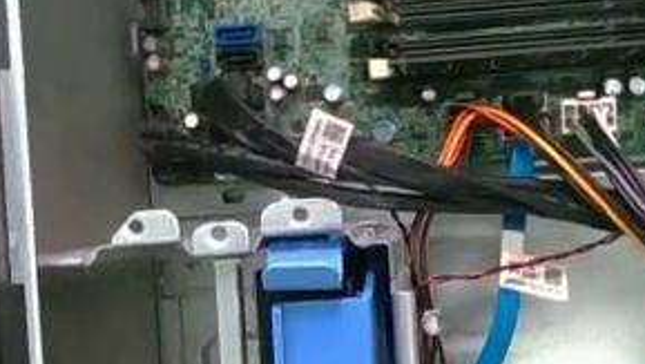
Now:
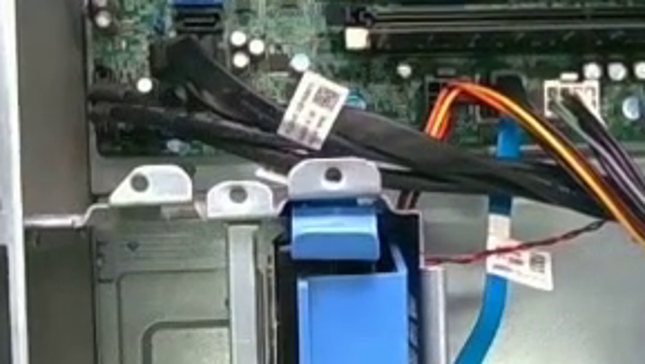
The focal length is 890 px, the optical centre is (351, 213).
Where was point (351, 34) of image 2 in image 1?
[374, 65]
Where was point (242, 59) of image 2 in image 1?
[278, 92]
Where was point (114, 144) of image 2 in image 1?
[169, 174]
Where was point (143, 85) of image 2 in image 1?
[190, 121]
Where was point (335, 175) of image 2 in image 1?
[302, 214]
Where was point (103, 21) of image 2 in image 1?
[153, 63]
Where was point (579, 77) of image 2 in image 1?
[597, 93]
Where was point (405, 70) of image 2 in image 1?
[429, 95]
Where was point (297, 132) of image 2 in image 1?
[313, 164]
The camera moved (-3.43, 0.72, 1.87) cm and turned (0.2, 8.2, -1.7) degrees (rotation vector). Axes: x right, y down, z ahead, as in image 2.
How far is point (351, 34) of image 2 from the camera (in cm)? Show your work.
Same point in image 1: (374, 65)
Lens distortion: small
Without the rotation = (374, 65) rotated by (-0.2, -8.2, 1.7) degrees = (251, 66)
Shift in x = 251 - 351 = -100 px
Pixels from centre = 251 - 351 = -100 px
Depth = (focal length * move right - pixels from centre * move ahead) / shift = (890 * (-3.43) - (-100) * 1.87) / (-100) = (-3052.7 - (-187)) / (-100) = -2865.7 / (-100) = 28.7 cm
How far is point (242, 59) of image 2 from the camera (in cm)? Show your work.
Same point in image 1: (278, 92)
Lens distortion: small
Without the rotation = (278, 92) rotated by (-0.2, -8.2, 1.7) degrees = (151, 88)
Shift in x = 151 - 242 = -91 px
Pixels from centre = 151 - 351 = -200 px
Depth = (focal length * move right - pixels from centre * move ahead) / shift = (890 * (-3.43) - (-200) * 1.87) / (-91) = (-3052.7 - (-374)) / (-91) = -2678.7 / (-91) = 29.4 cm
